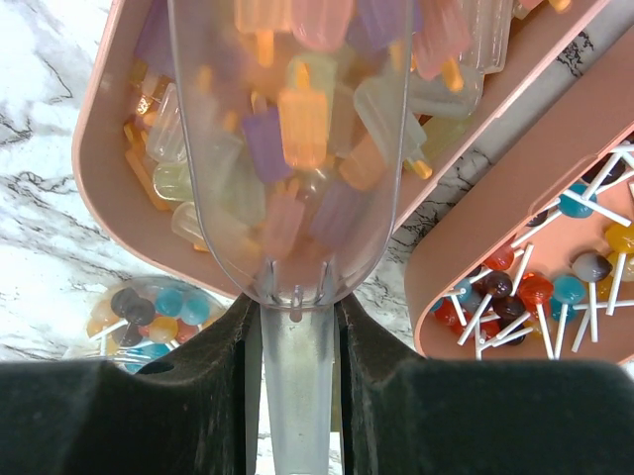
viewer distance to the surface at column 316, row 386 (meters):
0.131
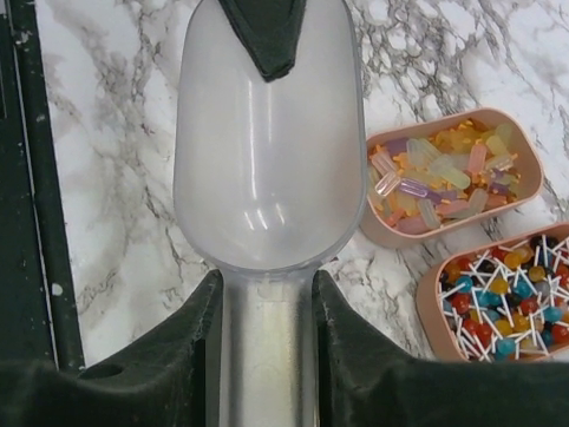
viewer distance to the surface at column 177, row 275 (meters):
0.372
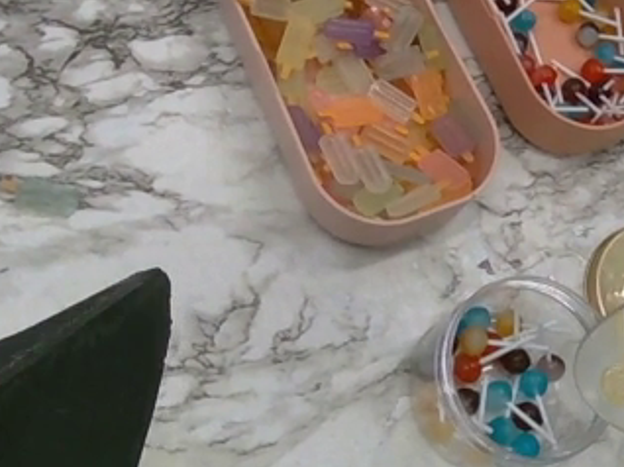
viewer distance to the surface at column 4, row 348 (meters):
0.112
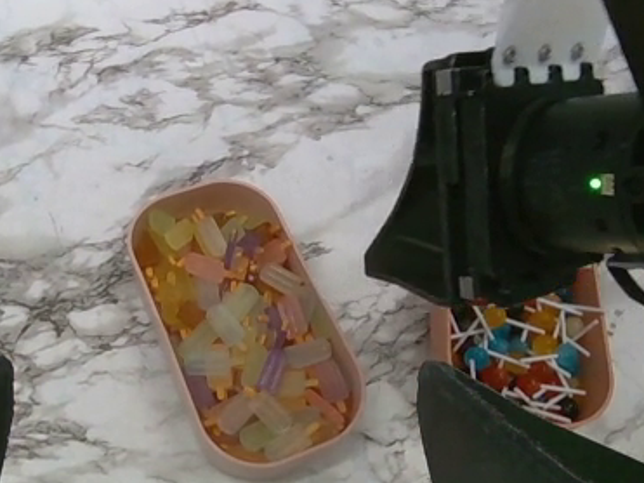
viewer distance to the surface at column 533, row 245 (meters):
0.274
